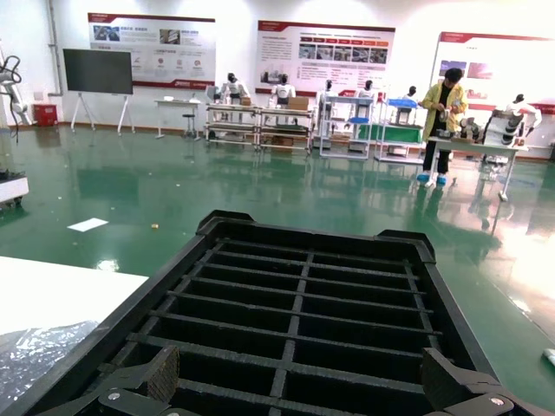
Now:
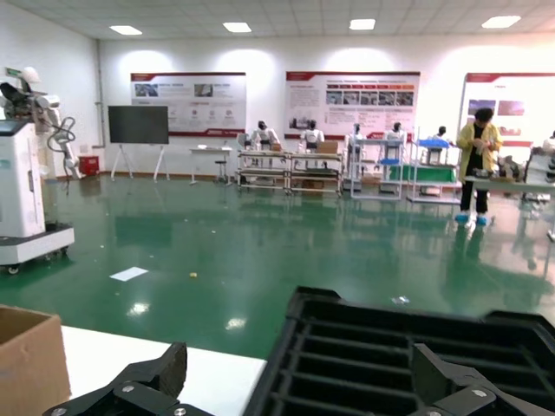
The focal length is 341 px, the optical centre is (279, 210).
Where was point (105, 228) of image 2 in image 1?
[64, 180]
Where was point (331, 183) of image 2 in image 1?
[301, 140]
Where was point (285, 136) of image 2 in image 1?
[256, 90]
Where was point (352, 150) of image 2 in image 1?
[323, 107]
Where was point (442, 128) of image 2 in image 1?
[413, 88]
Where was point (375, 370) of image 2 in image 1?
[269, 276]
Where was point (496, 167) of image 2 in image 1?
[459, 129]
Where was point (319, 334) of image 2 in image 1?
[228, 250]
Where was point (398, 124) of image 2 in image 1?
[370, 82]
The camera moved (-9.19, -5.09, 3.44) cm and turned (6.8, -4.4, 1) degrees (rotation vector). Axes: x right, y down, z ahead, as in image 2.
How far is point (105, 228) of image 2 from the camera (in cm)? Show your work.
Match in image 1: (64, 180)
Lens distortion: small
With the camera's turn undone = (64, 180) rotated by (-6.8, 4.4, -1) degrees = (99, 224)
Shift in x = 99 − 105 = -6 px, too small to triangulate
Estimated depth ≈ 396.6 cm
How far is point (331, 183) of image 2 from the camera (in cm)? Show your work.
Match in image 1: (301, 140)
Lens distortion: small
With the camera's turn undone = (301, 140) rotated by (-6.8, 4.4, -1) degrees = (326, 180)
Shift in x = 326 − 331 = -5 px, too small to triangulate
Estimated depth ≈ 640.7 cm
